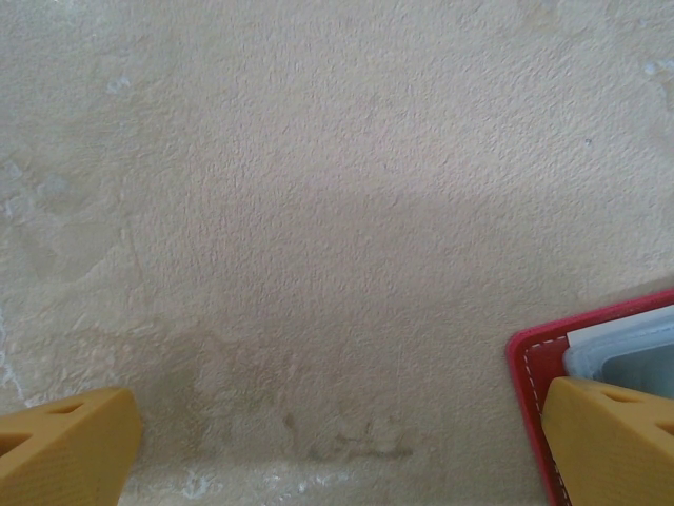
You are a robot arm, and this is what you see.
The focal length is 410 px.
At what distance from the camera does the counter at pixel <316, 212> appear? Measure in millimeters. About 95 mm.
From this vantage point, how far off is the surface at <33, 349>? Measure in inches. About 3.9 in.
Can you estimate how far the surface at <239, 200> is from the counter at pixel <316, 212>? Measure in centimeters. About 1.8 cm.
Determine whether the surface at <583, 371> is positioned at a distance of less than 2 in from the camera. No.
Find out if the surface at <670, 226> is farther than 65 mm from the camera Yes.
